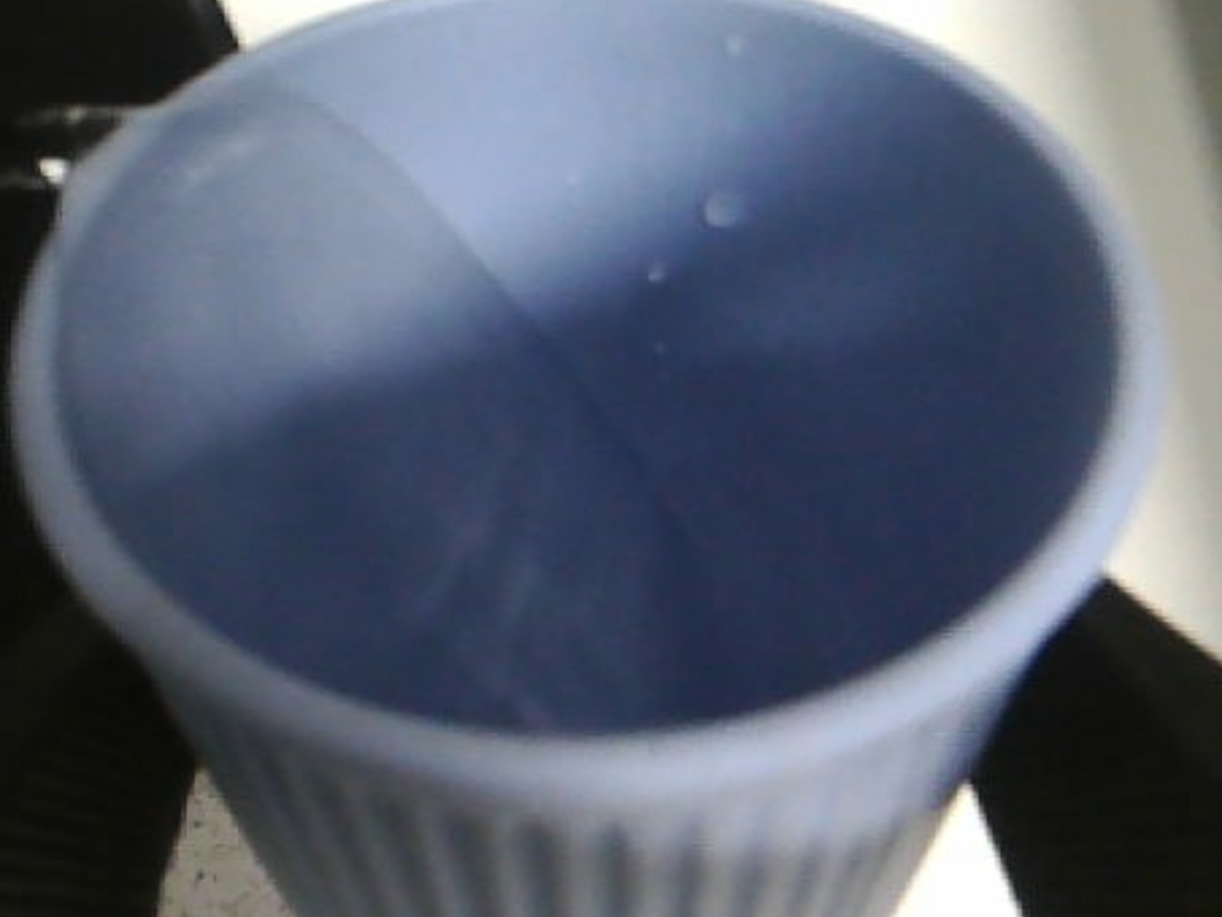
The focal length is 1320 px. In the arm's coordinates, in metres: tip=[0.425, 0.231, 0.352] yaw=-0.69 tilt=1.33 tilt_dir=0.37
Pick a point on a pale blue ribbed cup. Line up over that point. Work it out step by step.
Pale blue ribbed cup: pixel (588, 412)
Going straight down, the gripper lands at: (349, 687)
Error right in the picture ≈ 0.011 m
Error up in the picture ≈ 0.030 m
Picture right, in the arm's axes = (cos(yaw), sin(yaw)) = (cos(-0.69), sin(-0.69)) = (0.771, -0.637)
Picture up, in the arm's axes = (-sin(yaw), cos(yaw)) = (0.637, 0.771)
Move = error right · picture right + error up · picture up = 0.011 · (0.771, -0.637) + 0.030 · (0.637, 0.771) = (0.028, 0.016) m
Goal = tip + move = (0.425, 0.231) + (0.028, 0.016) = (0.453, 0.247) m
Length of the move = √(0.028² + 0.016²) = 0.032 m
Lined up before the move (within 0.02 m)? 0.032 ≥ 0.02, so no
